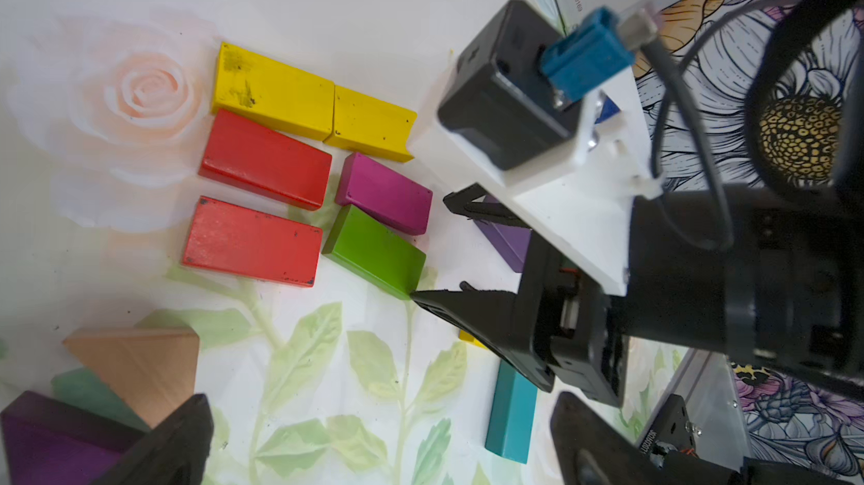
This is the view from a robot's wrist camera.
Give the vertical distance between the gripper's pointing direction and the rectangle at 243,243 in the hand-mounted camera view. I need it in mm.
Up: 5 mm
What is the distance that the fingertips are from the purple triangle at 64,444?
a) 108 mm
b) 75 mm
c) 154 mm
a) 108 mm
fingers to the purple brick at 392,197 how far
a) 575 mm
b) 353 mm
c) 216 mm
d) 132 mm
d) 132 mm
Compute the depth of the rectangle at 243,243 in camera coordinates.
a) 70 mm
b) 107 mm
c) 164 mm
d) 250 mm
c) 164 mm
Estimate how far the tan triangle at 140,361 sits to the left or right of the gripper tips.
a) right: 89 mm
b) left: 89 mm
b) left: 89 mm
What side-to-side motion aligns the claw with the rectangle at 243,243?
a) left: 67 mm
b) right: 67 mm
a) left: 67 mm
How far ahead along the tool axis is the tan triangle at 140,361 from the TCP?
a) 28 mm
b) 45 mm
c) 71 mm
a) 28 mm
